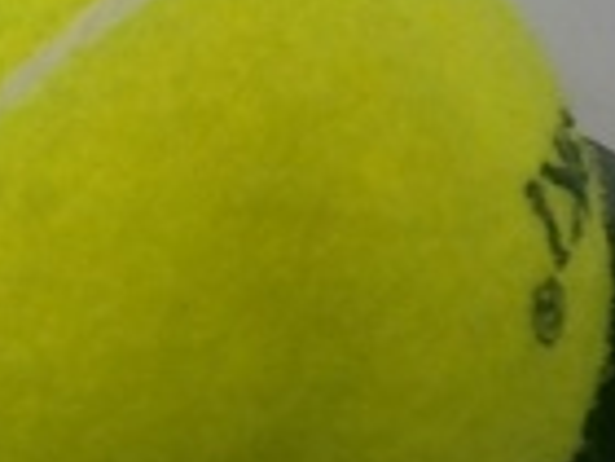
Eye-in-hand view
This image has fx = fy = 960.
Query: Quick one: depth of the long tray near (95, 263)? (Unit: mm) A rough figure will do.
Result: not found
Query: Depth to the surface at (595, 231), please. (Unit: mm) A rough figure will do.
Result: roughly 79 mm
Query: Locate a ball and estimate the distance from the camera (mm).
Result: (173, 275), 58 mm
